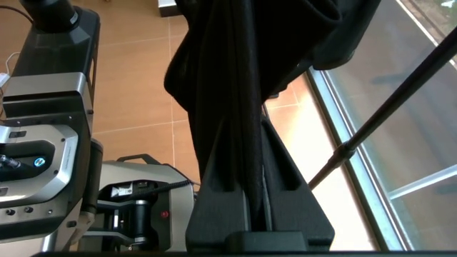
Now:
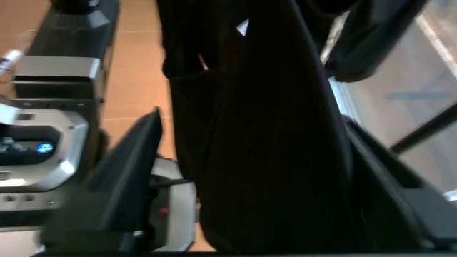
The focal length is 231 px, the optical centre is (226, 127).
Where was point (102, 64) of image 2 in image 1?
[87, 77]
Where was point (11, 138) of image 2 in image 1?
[4, 156]
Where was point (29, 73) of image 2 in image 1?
[18, 93]
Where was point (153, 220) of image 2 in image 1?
[154, 225]
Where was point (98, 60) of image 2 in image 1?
[82, 74]
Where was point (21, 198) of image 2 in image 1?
[20, 210]
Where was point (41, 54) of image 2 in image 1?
[26, 74]
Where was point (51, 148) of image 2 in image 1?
[45, 161]
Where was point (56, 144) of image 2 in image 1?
[52, 157]
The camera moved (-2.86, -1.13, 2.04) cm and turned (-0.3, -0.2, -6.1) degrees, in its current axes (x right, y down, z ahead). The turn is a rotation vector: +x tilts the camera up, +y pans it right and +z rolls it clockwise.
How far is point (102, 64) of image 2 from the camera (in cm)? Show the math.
In image 1: (87, 77)
Lens distortion: small
Corrected for the turn = (87, 77) rotated by (0.3, 0.2, 6.1) degrees = (94, 61)
Disparity in x = 94 − 102 = -8 px, too small to triangulate
Estimated depth ≈ 46.8 cm
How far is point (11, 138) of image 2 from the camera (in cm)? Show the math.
In image 1: (4, 156)
Lens distortion: small
Corrected for the turn = (4, 156) rotated by (0.3, 0.2, 6.1) degrees = (4, 131)
Disparity in x = 4 − 11 = -7 px, too small to triangulate
Estimated depth ≈ 37.4 cm
